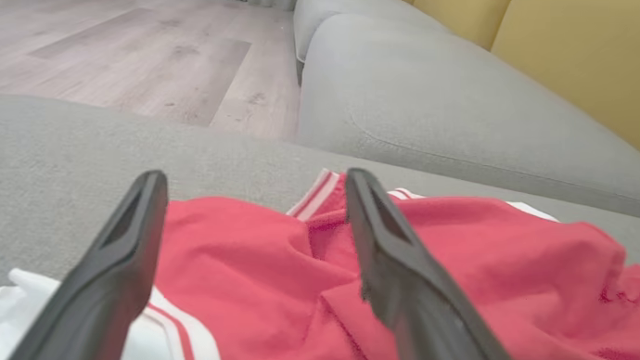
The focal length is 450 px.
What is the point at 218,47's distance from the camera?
209.4cm

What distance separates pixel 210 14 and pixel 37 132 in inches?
103.28

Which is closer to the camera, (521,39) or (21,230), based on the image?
(21,230)

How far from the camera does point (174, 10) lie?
102.05 inches

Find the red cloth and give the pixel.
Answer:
(493, 314)

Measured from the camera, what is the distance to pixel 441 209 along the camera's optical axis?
29.5 centimetres

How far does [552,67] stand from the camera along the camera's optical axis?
1262 millimetres

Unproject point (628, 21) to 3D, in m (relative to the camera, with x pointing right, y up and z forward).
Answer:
(0.655, 0.340, 1.027)

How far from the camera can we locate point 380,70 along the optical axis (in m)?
0.87

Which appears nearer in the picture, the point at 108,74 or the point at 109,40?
the point at 108,74

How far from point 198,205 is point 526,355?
0.17m

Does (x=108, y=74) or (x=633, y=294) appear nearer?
(x=633, y=294)

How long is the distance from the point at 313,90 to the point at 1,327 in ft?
2.86

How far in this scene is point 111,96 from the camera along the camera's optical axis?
131.8cm

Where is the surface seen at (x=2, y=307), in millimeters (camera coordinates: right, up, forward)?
(-146, -60, 192)

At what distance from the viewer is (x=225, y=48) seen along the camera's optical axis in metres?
2.10

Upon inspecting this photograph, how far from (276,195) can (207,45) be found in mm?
1920

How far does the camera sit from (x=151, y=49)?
1818 mm
